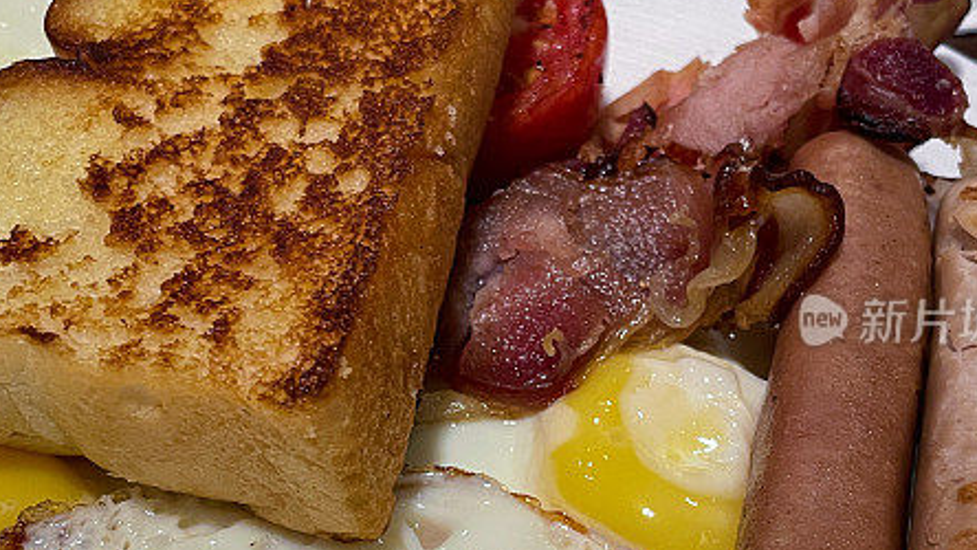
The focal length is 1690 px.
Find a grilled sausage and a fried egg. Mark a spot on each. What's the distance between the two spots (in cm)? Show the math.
Grilled sausage: at (830, 515), depth ≈ 25.0 cm
Fried egg: at (628, 458), depth ≈ 27.4 cm
Offset in the image plane ≈ 2.9 cm
Depth offset = 27.4 - 25.0 = 2.4 cm
Straight-line distance = √(offset in the image plane² + depth offset²) = √(2.9² + 2.4²) = 3.8 cm
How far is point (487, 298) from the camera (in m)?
0.291
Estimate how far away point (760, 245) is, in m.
0.283
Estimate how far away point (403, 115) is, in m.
0.283
